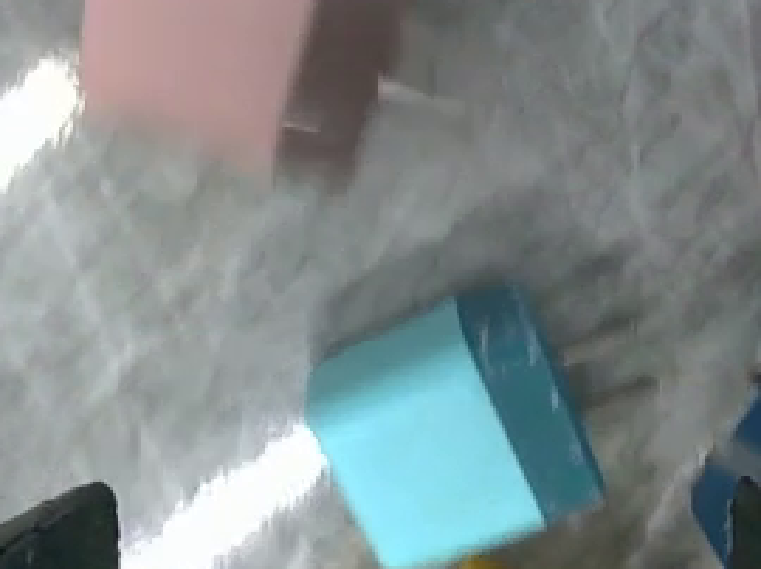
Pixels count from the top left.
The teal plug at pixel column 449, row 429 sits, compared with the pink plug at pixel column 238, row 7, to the right in the photo.
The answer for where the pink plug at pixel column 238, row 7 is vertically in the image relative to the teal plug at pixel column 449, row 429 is up.
